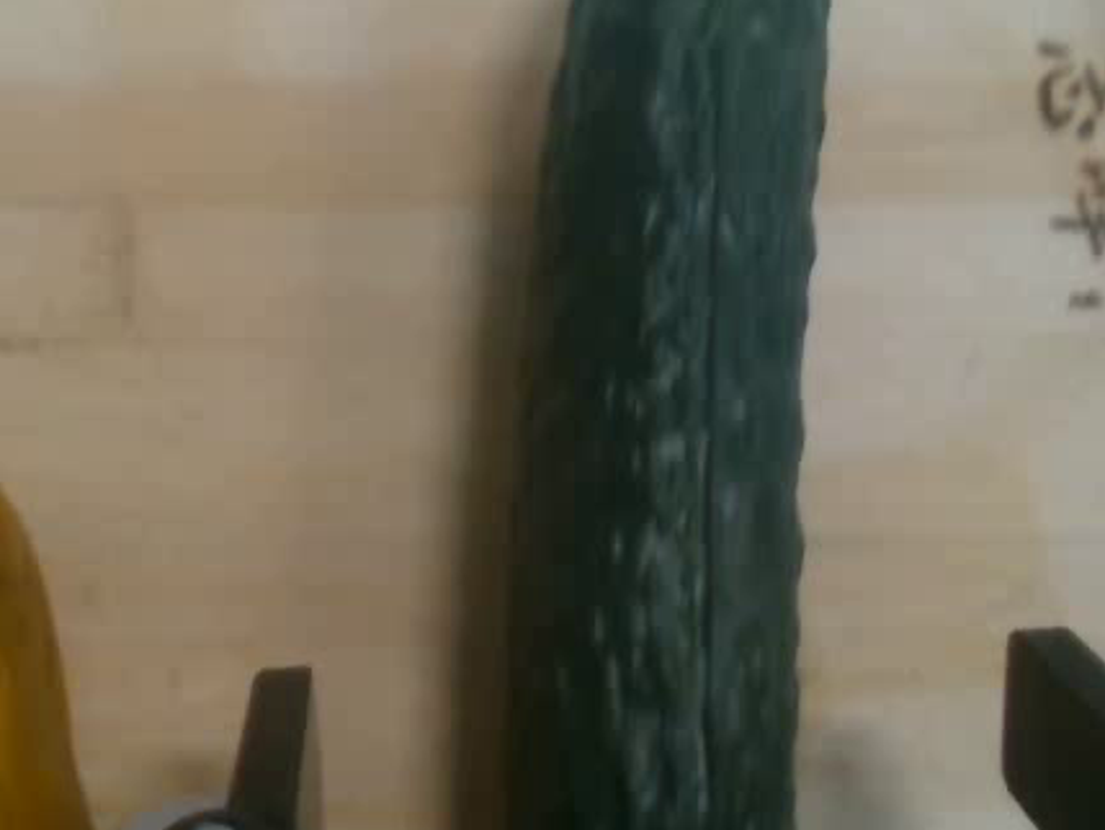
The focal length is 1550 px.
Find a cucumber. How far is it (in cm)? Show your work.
Position in the image: (658, 537)
Edges: (527, 384), (800, 396)
Apparent size = sqrt((800 - 527)^2 + (396 - 384)^2) = 273 px
Real size: about 3.6 cm
Depth = focal length * real size / apparent size = 1550 * 3.6 / 273 = 20.4 cm
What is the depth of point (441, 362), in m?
0.246
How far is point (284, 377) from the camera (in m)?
0.245
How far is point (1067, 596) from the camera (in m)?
0.234
